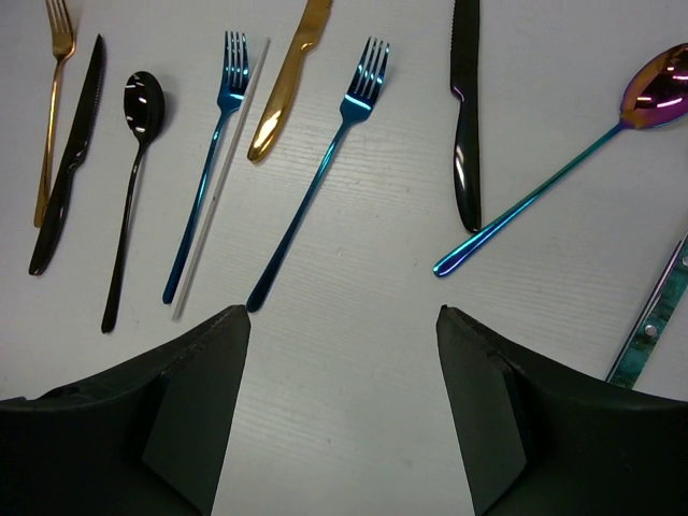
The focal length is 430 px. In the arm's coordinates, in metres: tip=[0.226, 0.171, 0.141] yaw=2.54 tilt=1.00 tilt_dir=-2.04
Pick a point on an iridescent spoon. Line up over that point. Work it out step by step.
Iridescent spoon: pixel (655, 96)
Going straight down, the gripper lands at: (387, 314)
Offset right in the image ≈ 0.166 m
Offset up in the image ≈ 0.128 m
Image right, in the arm's axes = (cos(yaw), sin(yaw)) = (cos(2.54), sin(2.54)) = (-0.824, 0.566)
Image up, in the arm's axes = (-sin(yaw), cos(yaw)) = (-0.566, -0.824)
Move = offset right · image right + offset up · image up = 0.166 · (-0.824, 0.566) + 0.128 · (-0.566, -0.824) = (-0.209, -0.012) m
Target = tip + move = (0.226, 0.171) + (-0.209, -0.012) = (0.017, 0.159) m
Distance to move = √((-0.209)² + (-0.012)²) = 0.209 m
Lined up already (within 0.02 m)? 0.209 ≥ 0.02, so no
